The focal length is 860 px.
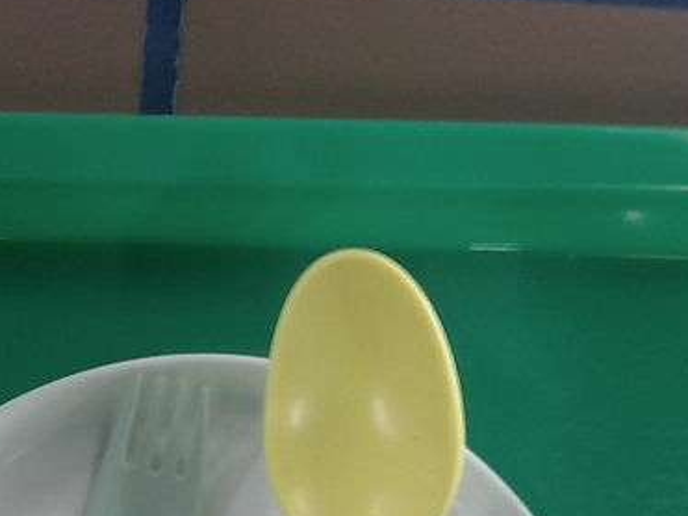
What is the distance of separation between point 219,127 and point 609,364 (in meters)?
0.11

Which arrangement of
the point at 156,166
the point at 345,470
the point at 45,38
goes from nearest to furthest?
1. the point at 345,470
2. the point at 156,166
3. the point at 45,38

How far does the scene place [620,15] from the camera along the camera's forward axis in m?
0.23

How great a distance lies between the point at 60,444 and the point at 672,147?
0.501ft

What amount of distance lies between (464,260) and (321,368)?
0.06 metres

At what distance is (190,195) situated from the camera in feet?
0.62

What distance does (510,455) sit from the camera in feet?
0.70

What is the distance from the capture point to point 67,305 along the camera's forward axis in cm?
21.1

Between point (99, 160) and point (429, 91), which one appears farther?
point (429, 91)

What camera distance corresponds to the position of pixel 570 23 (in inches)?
8.85

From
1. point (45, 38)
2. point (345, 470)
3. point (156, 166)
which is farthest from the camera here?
point (45, 38)

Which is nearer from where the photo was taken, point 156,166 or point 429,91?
point 156,166

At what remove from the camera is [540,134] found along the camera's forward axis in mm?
187

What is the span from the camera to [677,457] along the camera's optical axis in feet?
0.71

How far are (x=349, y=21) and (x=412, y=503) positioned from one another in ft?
0.40

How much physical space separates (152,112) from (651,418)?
0.15 metres

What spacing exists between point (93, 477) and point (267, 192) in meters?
0.08

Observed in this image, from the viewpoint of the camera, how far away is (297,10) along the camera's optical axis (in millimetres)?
222

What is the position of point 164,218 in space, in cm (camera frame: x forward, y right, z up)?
(20.2, -4.2, 0.9)

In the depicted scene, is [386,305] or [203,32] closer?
[386,305]

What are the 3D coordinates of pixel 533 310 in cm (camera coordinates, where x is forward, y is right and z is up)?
(21.8, 4.7, -1.3)

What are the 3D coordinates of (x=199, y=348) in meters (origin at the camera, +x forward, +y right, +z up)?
(0.212, -0.036, -0.022)

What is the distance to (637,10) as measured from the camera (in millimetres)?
226
